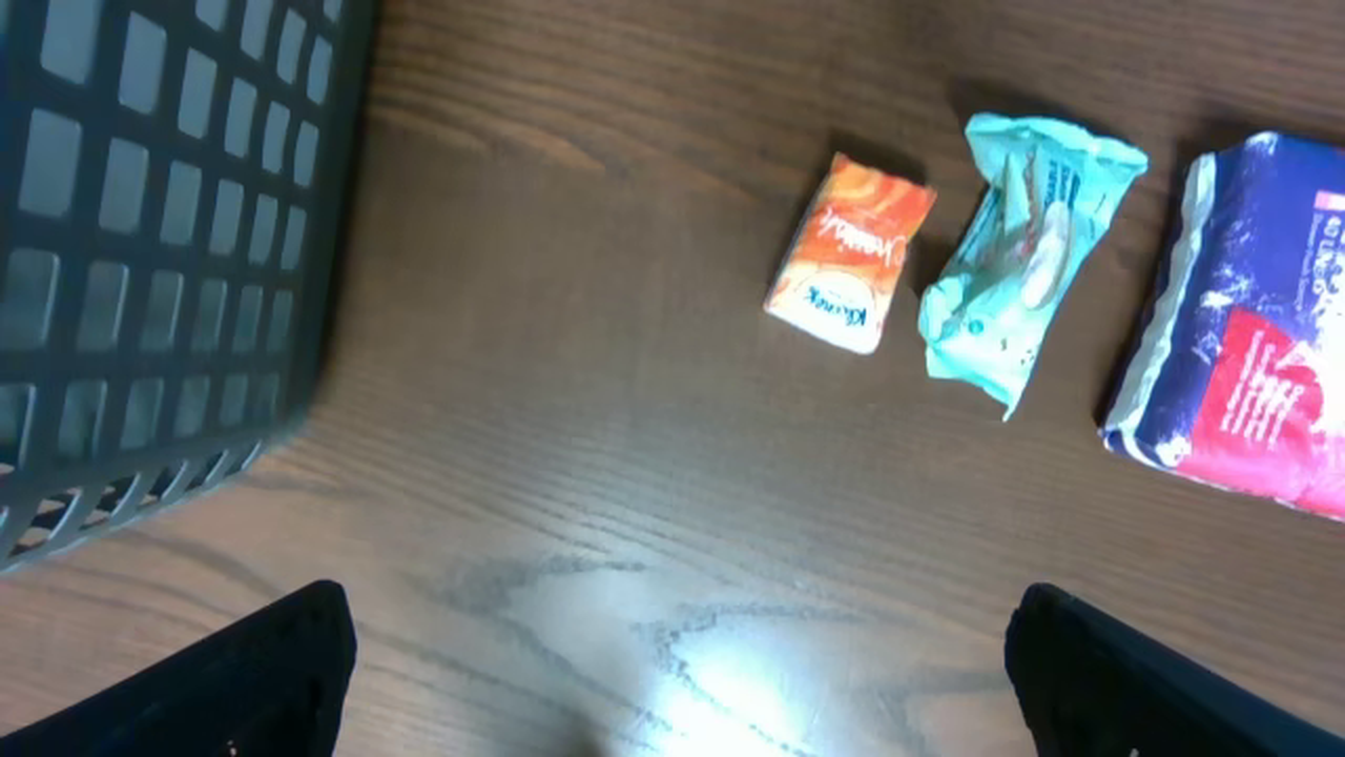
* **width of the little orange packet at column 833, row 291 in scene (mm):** 45
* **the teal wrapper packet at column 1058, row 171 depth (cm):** 27.1
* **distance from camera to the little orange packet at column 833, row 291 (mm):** 286
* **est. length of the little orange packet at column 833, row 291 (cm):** 7.3
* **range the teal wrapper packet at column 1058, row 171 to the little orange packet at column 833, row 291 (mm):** 100
